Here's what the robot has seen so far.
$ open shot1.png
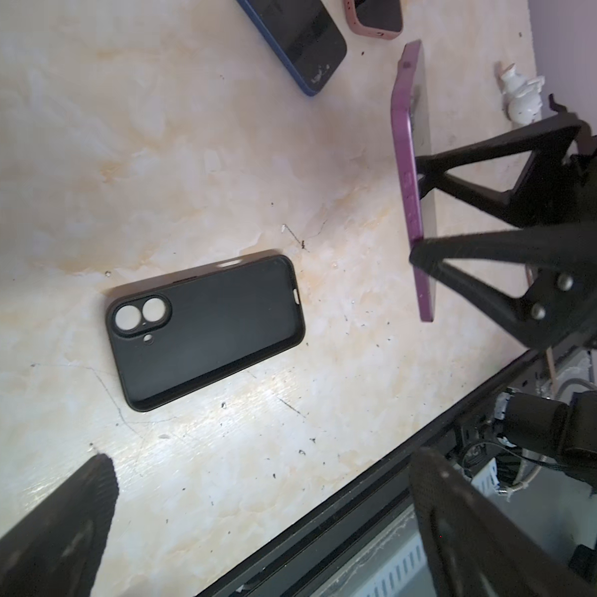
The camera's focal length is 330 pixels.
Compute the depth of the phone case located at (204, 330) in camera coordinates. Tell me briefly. That's 24.8 centimetres.
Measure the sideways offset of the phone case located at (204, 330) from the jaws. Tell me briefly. For the phone case located at (204, 330): 4.0 centimetres to the left.
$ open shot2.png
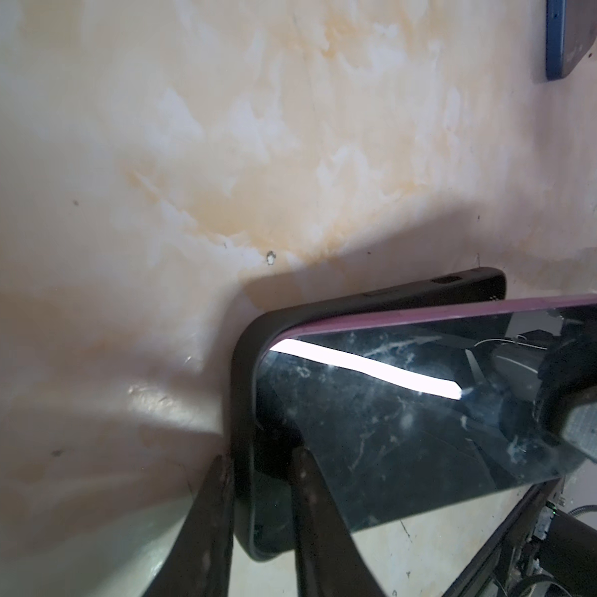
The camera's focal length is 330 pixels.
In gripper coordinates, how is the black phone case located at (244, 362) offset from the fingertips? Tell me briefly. It's 0.4 centimetres to the left, 3.2 centimetres up and 0.8 centimetres forward.
